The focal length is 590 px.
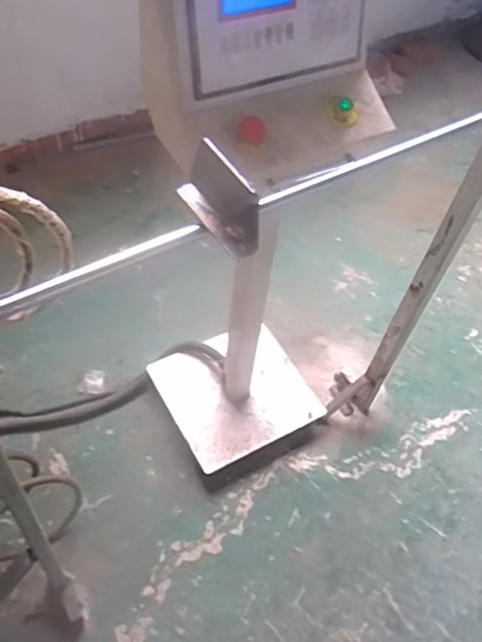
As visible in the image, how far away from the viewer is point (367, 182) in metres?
2.26

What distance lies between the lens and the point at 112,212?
2.26 m

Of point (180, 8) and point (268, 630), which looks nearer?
point (180, 8)

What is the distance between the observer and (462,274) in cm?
210.1

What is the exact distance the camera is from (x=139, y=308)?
188.6 centimetres

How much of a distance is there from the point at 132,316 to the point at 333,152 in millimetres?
1084

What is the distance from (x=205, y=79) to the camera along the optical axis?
2.834ft

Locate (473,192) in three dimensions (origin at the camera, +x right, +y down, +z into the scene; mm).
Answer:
(435, -242, 1112)

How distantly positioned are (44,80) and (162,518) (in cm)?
144.8

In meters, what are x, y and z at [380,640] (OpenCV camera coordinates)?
(0.322, 0.742, 1.378)

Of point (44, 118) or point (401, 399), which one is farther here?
point (44, 118)

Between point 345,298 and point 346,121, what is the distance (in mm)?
1088

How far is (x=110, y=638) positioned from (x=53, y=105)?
1.68m

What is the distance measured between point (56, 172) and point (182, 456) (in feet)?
4.03

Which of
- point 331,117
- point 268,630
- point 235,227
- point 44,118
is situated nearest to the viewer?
point 235,227

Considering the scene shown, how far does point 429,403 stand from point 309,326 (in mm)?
432

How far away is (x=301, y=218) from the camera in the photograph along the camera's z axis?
214.7 centimetres

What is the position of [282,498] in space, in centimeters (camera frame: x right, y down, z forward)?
(10.8, 47.1, 156.4)

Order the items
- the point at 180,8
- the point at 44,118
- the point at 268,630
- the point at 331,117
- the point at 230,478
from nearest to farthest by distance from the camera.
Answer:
the point at 180,8 < the point at 331,117 < the point at 268,630 < the point at 230,478 < the point at 44,118

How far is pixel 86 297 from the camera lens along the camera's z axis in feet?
6.09

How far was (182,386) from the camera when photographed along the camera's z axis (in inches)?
65.30

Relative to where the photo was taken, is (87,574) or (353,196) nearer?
(87,574)

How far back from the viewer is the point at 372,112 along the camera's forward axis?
99.9 centimetres
